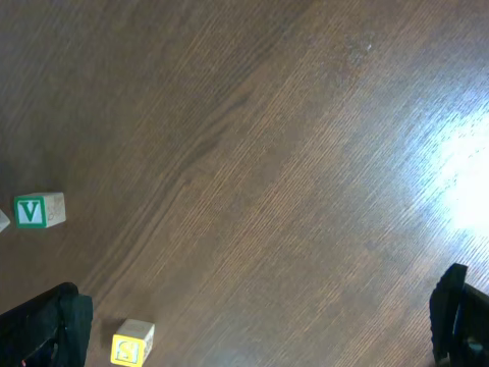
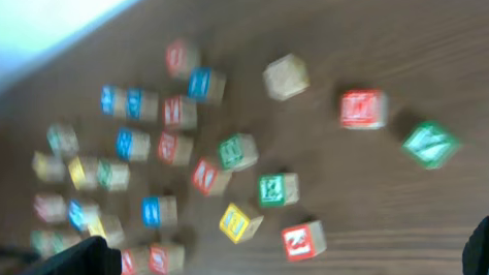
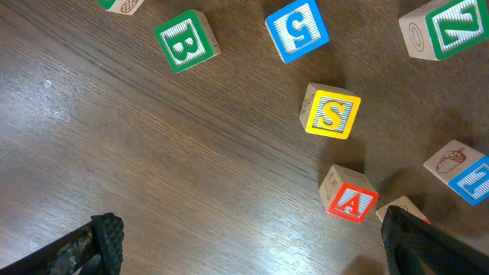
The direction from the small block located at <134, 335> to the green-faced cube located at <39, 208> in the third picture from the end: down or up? up
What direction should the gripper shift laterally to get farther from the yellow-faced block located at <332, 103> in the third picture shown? left
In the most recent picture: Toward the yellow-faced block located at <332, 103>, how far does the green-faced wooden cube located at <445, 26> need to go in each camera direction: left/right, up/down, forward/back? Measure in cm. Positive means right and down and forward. -5.9, +4.2, +2.1
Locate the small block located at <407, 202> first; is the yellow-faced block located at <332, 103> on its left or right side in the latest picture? left
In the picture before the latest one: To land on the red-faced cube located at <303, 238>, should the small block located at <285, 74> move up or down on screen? down
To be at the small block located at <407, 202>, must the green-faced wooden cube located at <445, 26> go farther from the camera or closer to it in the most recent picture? farther
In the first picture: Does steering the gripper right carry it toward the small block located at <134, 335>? No.
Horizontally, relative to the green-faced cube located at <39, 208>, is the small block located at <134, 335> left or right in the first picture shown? right
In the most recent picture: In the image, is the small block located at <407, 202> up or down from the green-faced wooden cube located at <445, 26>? down
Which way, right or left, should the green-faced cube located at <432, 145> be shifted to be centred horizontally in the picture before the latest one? left
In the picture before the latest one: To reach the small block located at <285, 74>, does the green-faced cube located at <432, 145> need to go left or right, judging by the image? left
